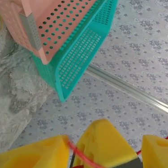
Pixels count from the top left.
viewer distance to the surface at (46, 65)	15.7 inches
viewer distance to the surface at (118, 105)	34.0 inches
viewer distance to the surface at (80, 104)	33.2 inches
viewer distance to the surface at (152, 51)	26.3 inches
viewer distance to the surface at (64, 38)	15.0 inches
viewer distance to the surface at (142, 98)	34.7 inches
